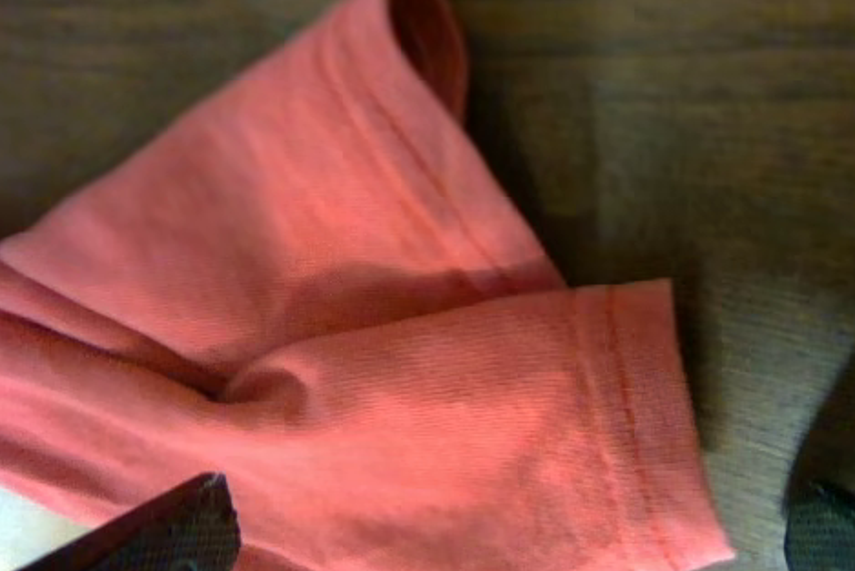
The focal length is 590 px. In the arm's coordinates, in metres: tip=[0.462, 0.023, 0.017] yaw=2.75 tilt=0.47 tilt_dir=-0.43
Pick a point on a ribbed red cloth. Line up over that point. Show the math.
Ribbed red cloth: pixel (285, 316)
Spot straight below the gripper: (531, 479)
Error right in the picture ~ -0.061 m
Error up in the picture ~ 0.015 m
Picture right, in the arm's axes = (cos(yaw), sin(yaw)) = (cos(2.75), sin(2.75)) = (-0.924, 0.382)
Picture up, in the arm's axes = (-sin(yaw), cos(yaw)) = (-0.382, -0.924)
Move = error right * picture right + error up * picture up = -0.061 * (-0.924, 0.382) + 0.015 * (-0.382, -0.924) = (0.051, -0.037) m
New position = tip + move = (0.462, 0.023) + (0.051, -0.037) = (0.513, -0.014) m
Length of the move = sqrt(0.051**2 + (-0.037)**2) = 0.063 m
Already lined up (within 0.02 m)? 0.063 >= 0.02, so no
